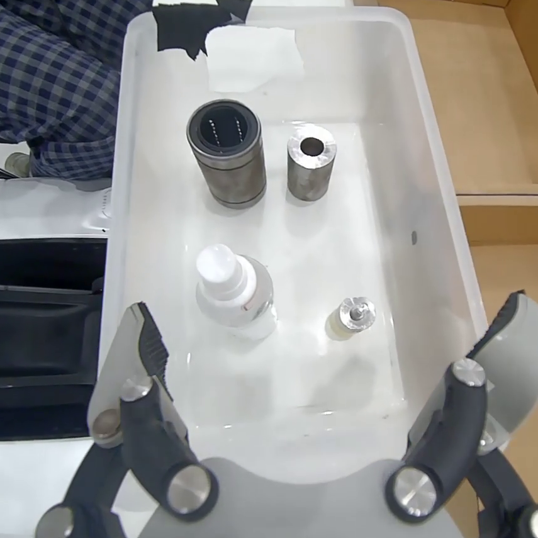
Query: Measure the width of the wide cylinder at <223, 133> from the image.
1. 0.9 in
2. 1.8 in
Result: 2
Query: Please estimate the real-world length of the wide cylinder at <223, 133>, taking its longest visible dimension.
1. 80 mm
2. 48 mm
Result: 1
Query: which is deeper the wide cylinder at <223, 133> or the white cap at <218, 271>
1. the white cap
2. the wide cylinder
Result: 2
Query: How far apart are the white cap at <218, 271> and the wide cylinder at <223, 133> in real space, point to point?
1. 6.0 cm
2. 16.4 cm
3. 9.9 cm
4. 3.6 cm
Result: 2
